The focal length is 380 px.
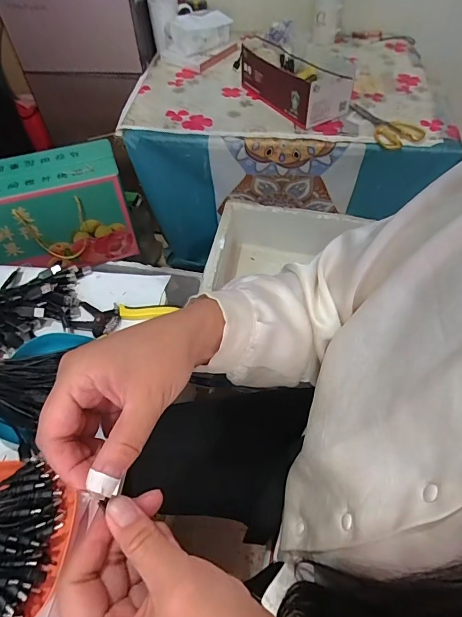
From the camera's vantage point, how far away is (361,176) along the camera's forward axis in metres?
0.809

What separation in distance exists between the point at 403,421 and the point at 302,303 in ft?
0.481

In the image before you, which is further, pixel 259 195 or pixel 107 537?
pixel 259 195

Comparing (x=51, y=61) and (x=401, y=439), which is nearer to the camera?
(x=401, y=439)

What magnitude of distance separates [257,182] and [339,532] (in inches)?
29.09

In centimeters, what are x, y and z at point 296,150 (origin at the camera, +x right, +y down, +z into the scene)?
(13.6, -32.8, 77.8)

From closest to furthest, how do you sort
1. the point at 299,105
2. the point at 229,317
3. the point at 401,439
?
the point at 401,439
the point at 229,317
the point at 299,105

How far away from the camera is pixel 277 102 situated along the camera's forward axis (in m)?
0.818

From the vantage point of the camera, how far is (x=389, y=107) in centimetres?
85.0

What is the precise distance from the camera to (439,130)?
800mm

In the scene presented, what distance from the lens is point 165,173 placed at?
33.44 inches

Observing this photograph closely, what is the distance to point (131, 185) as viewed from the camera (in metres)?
1.076

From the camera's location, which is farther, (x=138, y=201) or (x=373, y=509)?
(x=138, y=201)

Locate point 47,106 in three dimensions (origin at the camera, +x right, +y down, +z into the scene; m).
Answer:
(-0.490, -0.540, 1.011)

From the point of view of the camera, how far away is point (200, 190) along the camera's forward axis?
90.6cm

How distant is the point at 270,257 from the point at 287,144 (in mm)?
321

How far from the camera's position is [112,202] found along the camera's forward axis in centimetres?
85.7

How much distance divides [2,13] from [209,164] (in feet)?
1.830

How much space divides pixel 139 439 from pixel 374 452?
164 millimetres

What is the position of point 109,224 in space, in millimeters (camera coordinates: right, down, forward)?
(-288, -200, 905)

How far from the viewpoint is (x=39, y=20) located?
0.808 m

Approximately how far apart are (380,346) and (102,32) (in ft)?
2.991

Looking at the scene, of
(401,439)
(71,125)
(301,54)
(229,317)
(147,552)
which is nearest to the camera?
(147,552)
